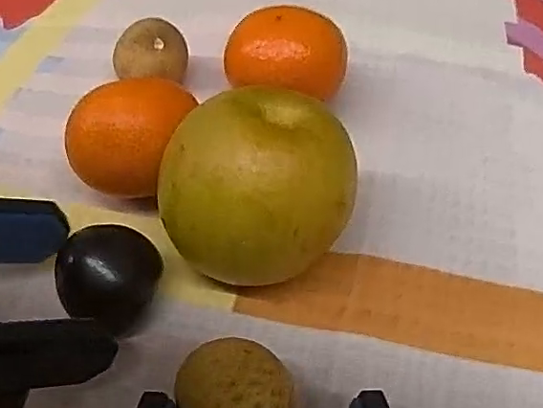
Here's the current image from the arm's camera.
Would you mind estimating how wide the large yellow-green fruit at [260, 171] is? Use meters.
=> The large yellow-green fruit at [260, 171]: about 0.045 meters.
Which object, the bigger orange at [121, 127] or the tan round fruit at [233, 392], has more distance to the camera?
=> Farther: the bigger orange
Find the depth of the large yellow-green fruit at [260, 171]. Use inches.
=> Depth: 4.9 inches.
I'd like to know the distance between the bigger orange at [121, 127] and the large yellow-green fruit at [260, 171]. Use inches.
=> About 1.8 inches apart.
